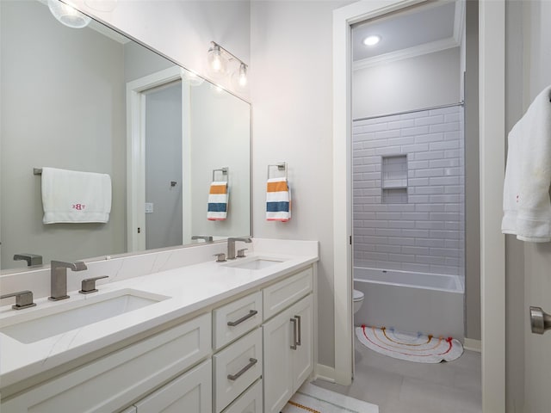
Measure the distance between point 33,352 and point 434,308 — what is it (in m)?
2.70

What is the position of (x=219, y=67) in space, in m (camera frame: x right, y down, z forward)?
(-0.35, -0.88, 1.84)

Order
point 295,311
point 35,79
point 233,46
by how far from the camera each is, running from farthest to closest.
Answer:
point 233,46, point 295,311, point 35,79

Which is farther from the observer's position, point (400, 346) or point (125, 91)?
point (400, 346)

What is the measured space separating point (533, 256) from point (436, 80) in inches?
99.3

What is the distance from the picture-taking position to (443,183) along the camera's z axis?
3061 mm

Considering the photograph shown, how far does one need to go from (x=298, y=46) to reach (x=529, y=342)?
2039 millimetres

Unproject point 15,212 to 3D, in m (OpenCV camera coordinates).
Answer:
(-0.89, 0.02, 1.00)

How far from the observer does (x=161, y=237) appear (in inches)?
59.2

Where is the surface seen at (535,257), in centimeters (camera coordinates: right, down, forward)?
(101, 20, 114)

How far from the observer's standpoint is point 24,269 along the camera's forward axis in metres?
0.98

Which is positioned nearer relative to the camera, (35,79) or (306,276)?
(35,79)

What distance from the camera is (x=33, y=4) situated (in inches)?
40.5

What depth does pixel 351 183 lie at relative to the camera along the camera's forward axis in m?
1.89

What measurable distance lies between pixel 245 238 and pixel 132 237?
0.69 metres

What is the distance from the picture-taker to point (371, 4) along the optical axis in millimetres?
1748

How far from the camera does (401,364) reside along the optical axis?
206cm

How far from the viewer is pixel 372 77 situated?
3383mm

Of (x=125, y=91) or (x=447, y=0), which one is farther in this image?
(x=447, y=0)

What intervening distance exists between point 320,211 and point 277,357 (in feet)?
2.95

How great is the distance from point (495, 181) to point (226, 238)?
1520 millimetres

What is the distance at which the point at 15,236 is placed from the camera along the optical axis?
0.99 metres

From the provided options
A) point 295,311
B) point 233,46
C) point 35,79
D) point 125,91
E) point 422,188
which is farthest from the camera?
point 422,188
